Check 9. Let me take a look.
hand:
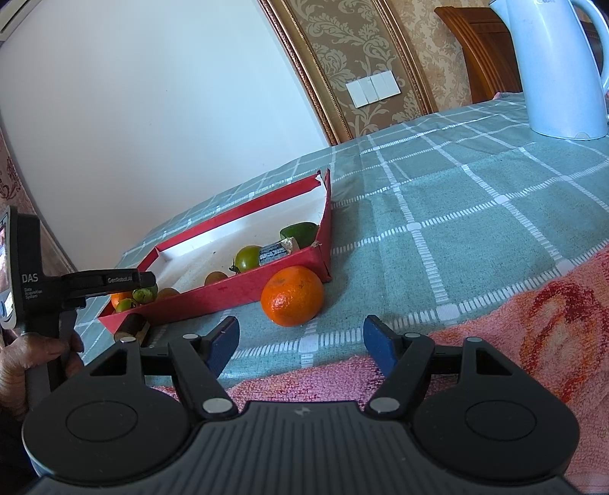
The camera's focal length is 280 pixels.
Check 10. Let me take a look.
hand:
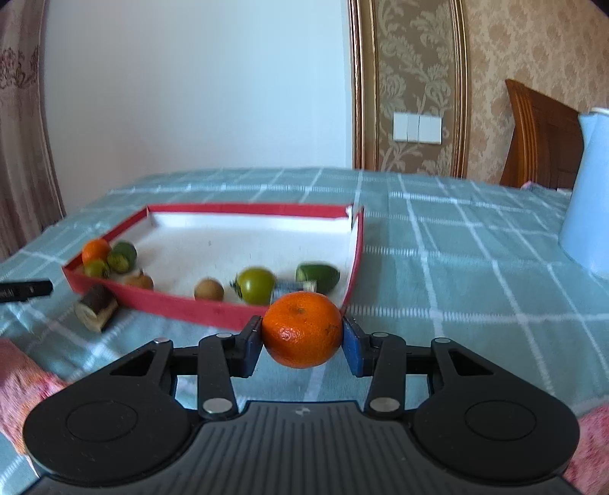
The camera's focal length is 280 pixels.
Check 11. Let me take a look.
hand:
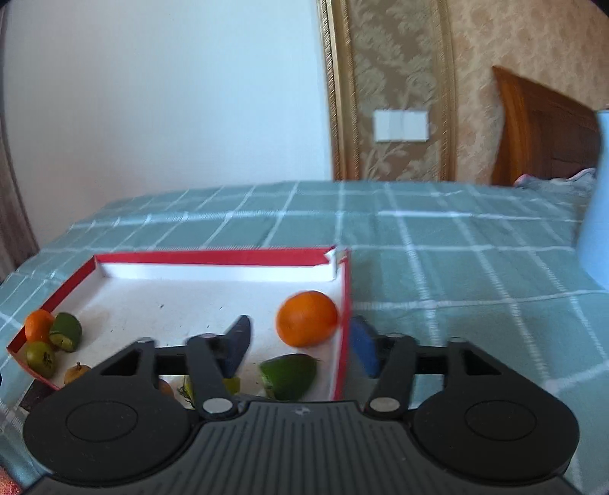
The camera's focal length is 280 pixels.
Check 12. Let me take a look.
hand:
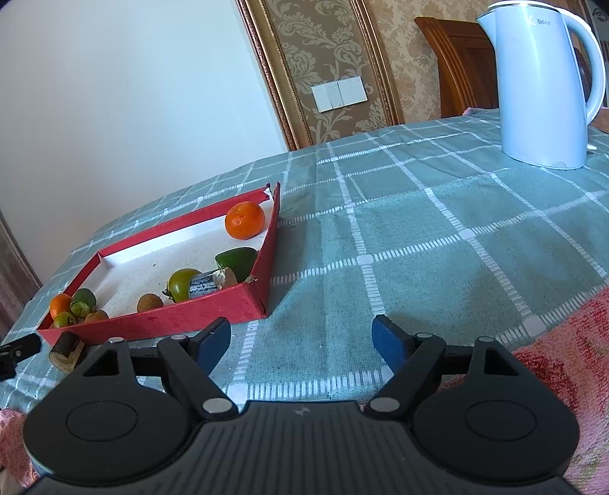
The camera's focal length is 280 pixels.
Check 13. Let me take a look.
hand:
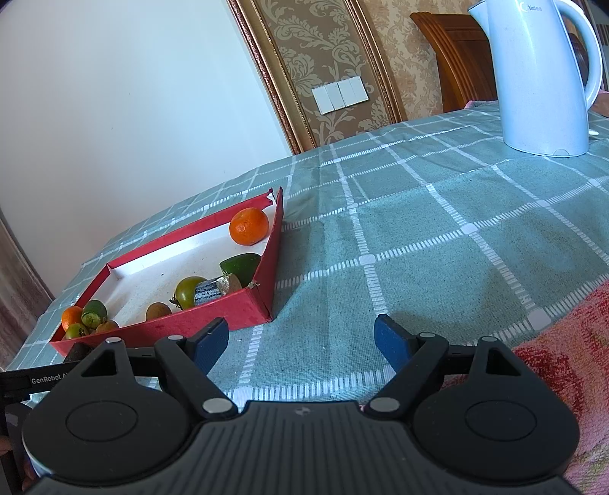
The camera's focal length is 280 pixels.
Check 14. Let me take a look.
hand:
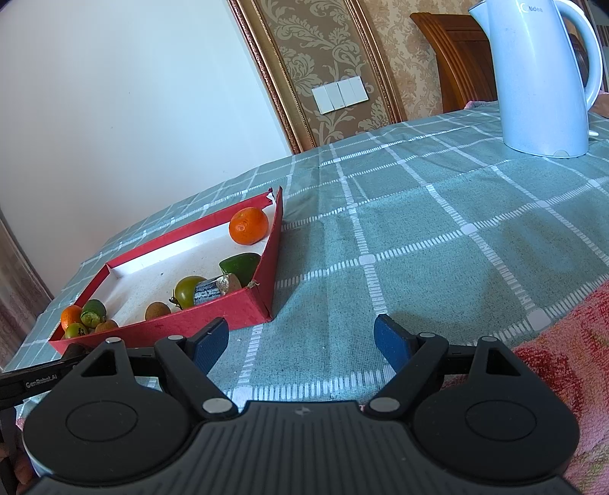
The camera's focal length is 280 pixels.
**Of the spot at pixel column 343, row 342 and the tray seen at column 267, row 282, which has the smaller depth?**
the spot at pixel column 343, row 342

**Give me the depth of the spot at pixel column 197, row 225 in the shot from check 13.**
0.370 meters

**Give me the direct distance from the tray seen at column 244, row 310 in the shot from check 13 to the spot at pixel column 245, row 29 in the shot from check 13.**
0.849 meters

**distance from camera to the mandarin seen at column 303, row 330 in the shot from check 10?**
0.111 meters

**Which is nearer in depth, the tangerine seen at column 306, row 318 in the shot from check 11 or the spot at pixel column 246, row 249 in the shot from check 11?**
the tangerine seen at column 306, row 318 in the shot from check 11

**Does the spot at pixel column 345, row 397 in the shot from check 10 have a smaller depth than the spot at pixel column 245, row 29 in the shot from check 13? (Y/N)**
Y

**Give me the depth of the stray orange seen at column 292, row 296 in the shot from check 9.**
0.186 meters

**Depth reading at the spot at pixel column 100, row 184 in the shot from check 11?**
0.773 meters

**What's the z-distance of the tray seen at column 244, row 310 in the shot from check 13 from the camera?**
0.196 meters

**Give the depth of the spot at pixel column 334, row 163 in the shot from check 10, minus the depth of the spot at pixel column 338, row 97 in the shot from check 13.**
0.127 meters

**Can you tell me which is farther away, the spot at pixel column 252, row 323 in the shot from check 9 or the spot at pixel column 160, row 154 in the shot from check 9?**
the spot at pixel column 160, row 154 in the shot from check 9

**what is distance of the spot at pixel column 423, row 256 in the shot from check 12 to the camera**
0.205 meters

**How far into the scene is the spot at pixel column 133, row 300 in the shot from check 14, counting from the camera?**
0.316 meters

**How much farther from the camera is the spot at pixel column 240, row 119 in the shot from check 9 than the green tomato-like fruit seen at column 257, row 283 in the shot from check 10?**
0.656 meters

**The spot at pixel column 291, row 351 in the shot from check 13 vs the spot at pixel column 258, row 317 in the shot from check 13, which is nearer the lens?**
the spot at pixel column 291, row 351 in the shot from check 13

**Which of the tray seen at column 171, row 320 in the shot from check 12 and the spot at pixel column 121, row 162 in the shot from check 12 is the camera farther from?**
the spot at pixel column 121, row 162 in the shot from check 12

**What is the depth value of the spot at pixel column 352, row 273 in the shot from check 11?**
0.293 meters

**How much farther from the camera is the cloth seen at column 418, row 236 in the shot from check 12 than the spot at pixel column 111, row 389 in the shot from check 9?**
0.175 meters

